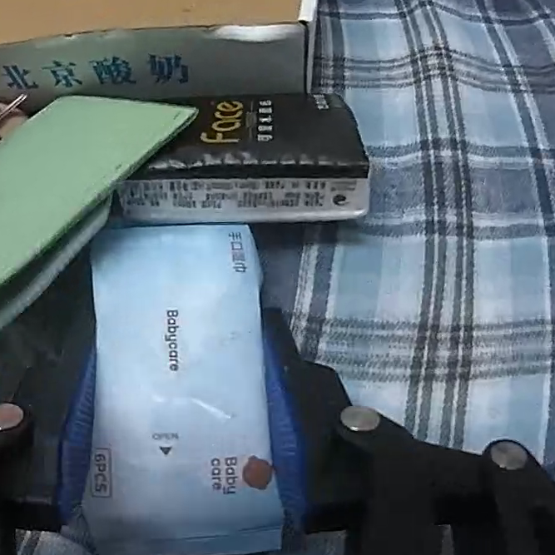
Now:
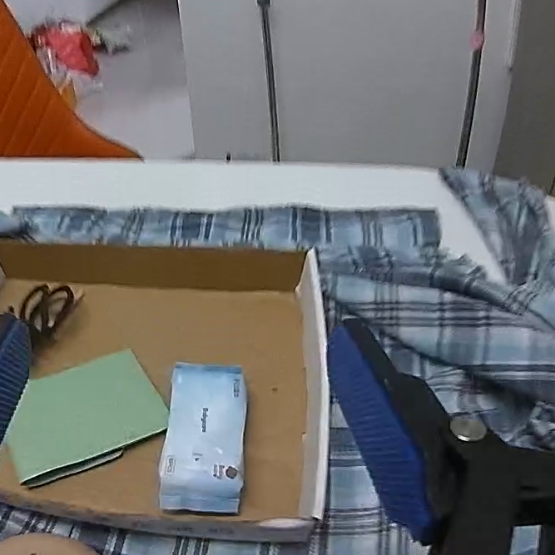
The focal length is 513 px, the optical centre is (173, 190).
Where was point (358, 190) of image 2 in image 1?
out of view
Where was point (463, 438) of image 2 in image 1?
on the gripper
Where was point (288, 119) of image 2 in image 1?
out of view
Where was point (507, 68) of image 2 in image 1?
out of view
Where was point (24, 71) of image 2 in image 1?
out of view
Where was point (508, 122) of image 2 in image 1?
out of view
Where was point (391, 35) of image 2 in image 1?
out of view
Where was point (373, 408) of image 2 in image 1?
on the gripper
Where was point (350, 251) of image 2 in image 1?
out of view
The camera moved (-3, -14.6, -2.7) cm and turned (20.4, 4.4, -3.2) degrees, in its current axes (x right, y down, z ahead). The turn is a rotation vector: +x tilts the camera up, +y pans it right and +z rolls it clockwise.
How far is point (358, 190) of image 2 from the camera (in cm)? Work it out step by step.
Match in image 1: out of view, so can't triangulate
Depth ≈ 44.5 cm
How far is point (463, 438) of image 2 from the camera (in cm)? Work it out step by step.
Match in image 1: it moves with the camera, so can't triangulate
Depth ≈ 6.7 cm
